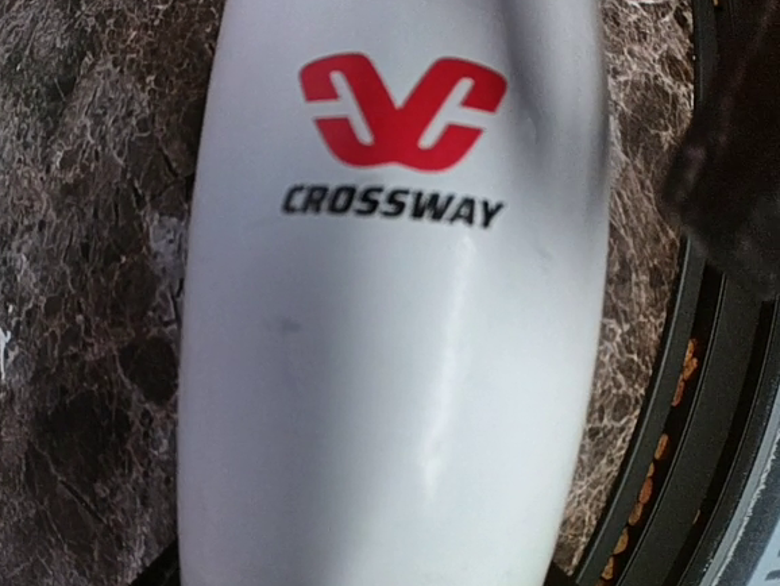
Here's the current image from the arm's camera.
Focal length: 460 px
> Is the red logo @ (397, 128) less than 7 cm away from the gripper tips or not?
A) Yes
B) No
B)
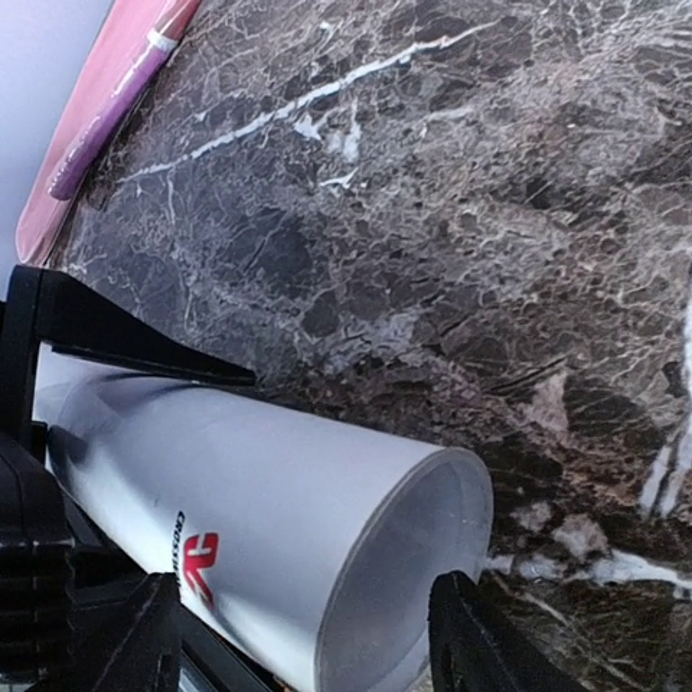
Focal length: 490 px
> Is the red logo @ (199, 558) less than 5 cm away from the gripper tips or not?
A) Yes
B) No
A)
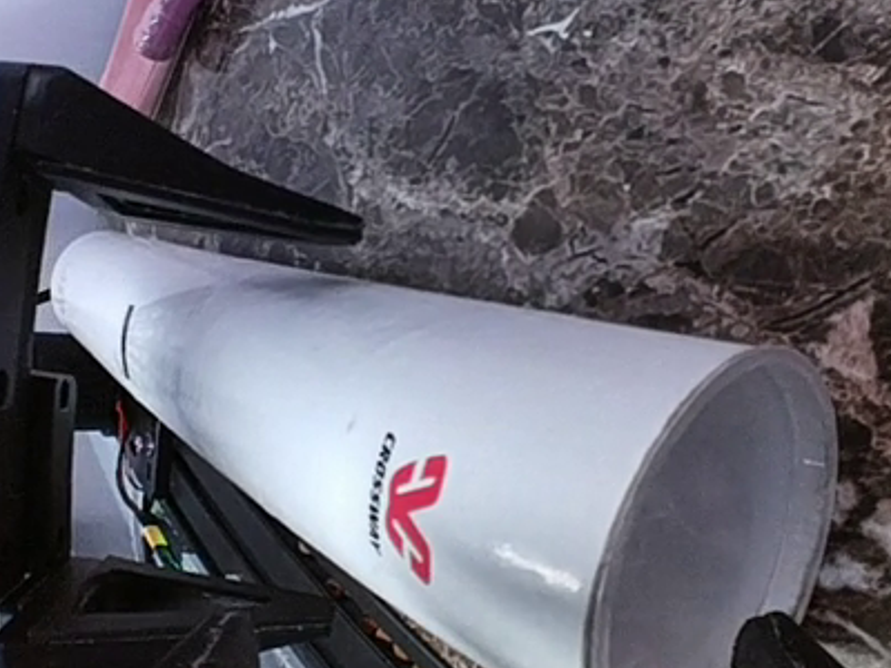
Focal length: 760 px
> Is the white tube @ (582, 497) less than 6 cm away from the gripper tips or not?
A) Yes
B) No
A)
